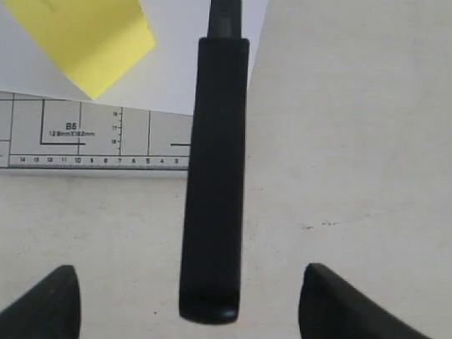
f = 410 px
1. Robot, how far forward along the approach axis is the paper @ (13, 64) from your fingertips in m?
0.221 meters
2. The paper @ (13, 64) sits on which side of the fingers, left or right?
left
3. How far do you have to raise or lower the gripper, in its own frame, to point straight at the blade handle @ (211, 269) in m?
up: 0.005 meters
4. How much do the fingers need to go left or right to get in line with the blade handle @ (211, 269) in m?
right: 0.006 meters
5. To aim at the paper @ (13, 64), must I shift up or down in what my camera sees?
up
